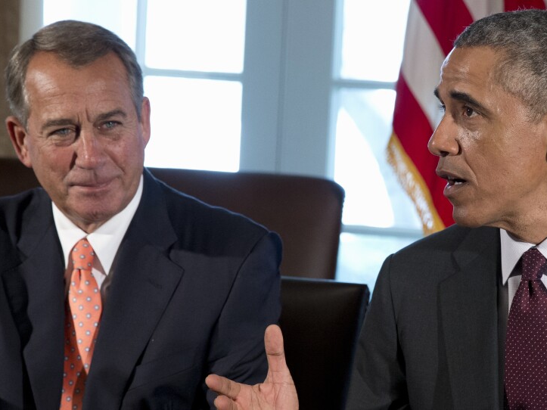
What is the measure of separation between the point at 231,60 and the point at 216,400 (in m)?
4.52

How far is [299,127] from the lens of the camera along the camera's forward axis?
701 cm

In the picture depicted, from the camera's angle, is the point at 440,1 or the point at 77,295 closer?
the point at 77,295

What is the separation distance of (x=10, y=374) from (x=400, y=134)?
320 centimetres

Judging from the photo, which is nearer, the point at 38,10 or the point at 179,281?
the point at 179,281

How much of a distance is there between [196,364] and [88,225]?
0.44 meters

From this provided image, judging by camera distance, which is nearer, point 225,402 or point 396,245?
point 225,402

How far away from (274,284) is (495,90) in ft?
2.77

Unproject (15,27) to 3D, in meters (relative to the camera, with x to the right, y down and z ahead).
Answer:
(-1.08, -0.74, 6.99)

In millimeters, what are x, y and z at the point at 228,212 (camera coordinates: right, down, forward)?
(-100, 16, 3720)

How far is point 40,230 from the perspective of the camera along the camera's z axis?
3591 millimetres

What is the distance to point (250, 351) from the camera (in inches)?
132

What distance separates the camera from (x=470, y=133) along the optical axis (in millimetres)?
2879

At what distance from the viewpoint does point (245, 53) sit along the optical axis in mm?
7072

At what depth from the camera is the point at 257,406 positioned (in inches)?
108

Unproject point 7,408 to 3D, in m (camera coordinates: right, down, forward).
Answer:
(-0.53, 0.40, 3.29)

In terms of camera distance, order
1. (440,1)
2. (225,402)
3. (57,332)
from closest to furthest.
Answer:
(225,402)
(57,332)
(440,1)

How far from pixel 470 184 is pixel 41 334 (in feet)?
3.13

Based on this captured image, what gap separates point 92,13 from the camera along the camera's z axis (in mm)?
7096

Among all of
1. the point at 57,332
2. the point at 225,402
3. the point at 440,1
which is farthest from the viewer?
the point at 440,1

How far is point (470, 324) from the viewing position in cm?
308

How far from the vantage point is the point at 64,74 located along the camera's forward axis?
338 centimetres

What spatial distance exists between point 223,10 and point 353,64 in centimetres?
61
